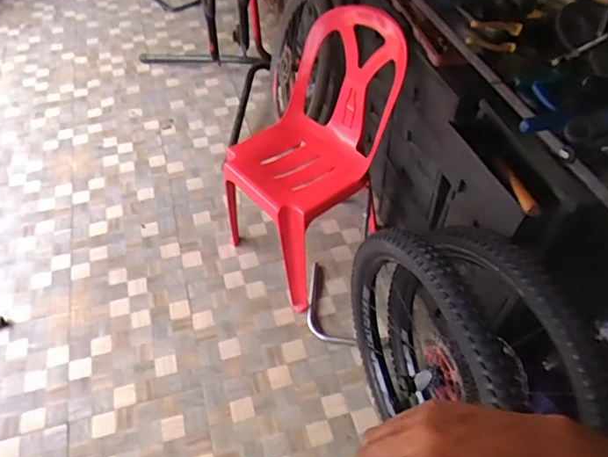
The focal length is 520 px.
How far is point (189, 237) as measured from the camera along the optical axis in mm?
2013

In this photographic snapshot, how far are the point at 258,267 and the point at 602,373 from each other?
3.908 ft

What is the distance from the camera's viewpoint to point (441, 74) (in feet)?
4.292

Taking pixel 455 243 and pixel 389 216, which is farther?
pixel 389 216

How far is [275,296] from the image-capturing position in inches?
69.30

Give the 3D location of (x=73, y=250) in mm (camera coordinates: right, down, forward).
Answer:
(-876, 85, 1952)

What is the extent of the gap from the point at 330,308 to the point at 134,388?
66.9 cm

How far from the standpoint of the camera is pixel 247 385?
1.577 meters

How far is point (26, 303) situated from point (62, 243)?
0.939 feet

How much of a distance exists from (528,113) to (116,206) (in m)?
1.635

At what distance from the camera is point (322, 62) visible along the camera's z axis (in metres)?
2.029

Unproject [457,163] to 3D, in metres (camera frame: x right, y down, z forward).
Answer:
(0.348, -0.149, 1.193)

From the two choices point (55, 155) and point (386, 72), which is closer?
point (386, 72)

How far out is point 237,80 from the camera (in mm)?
2643

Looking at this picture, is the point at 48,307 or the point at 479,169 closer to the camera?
the point at 479,169

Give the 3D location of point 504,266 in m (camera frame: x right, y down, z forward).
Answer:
(0.385, 0.073, 1.009)

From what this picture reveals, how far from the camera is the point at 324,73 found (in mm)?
2063

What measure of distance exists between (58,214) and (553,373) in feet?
6.123

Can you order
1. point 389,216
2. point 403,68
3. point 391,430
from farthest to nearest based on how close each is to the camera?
point 389,216
point 403,68
point 391,430

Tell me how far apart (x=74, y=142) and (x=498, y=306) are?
6.444ft

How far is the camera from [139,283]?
1.847m

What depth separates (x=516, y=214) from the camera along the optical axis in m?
1.035

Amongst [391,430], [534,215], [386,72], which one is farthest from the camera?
[386,72]
